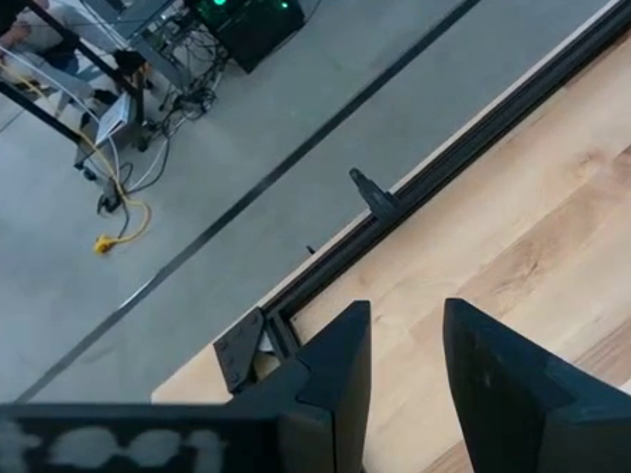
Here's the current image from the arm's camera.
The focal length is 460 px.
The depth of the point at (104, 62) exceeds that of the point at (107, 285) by 1.0 metres.
